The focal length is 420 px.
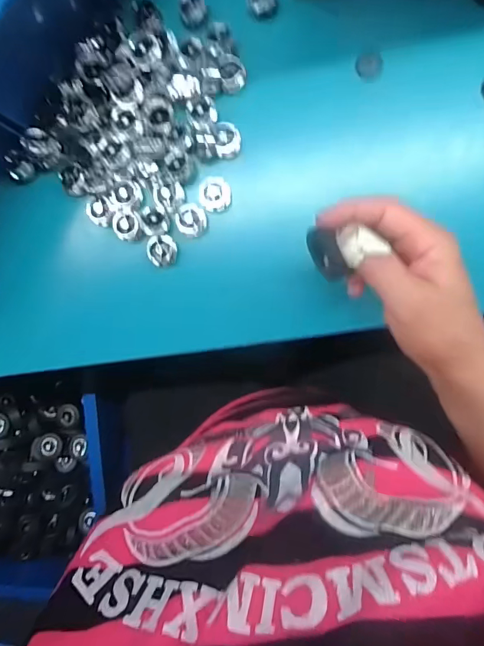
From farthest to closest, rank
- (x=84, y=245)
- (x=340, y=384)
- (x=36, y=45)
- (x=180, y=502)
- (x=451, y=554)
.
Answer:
(x=340, y=384)
(x=84, y=245)
(x=36, y=45)
(x=180, y=502)
(x=451, y=554)

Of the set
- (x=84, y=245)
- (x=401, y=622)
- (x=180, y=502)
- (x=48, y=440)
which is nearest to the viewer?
(x=401, y=622)

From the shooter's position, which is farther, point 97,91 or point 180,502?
point 97,91

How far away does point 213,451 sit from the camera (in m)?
0.32

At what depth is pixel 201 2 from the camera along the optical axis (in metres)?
0.34

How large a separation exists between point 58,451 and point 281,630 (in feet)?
1.70

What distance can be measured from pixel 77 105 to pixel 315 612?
0.39 meters

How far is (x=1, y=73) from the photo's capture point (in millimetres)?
313

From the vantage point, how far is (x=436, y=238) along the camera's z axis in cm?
24.8

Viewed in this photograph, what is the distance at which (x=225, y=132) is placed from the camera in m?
0.34

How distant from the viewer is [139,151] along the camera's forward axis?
1.143ft

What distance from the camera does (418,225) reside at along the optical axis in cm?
25.0

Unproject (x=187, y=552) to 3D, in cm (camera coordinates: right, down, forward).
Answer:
(-3.1, 13.1, 24.1)

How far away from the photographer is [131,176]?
0.36 meters

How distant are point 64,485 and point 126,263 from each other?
41.5 centimetres

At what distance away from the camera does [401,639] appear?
0.603ft

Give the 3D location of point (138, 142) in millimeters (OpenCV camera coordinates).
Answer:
(-85, -149, 347)

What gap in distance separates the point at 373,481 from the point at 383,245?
142 mm

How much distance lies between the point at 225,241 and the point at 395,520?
9.59 inches

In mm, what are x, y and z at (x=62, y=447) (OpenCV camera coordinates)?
(-266, 184, 623)

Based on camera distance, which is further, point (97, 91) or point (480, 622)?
point (97, 91)

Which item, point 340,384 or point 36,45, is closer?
point 36,45

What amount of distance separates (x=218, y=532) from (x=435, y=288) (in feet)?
0.63
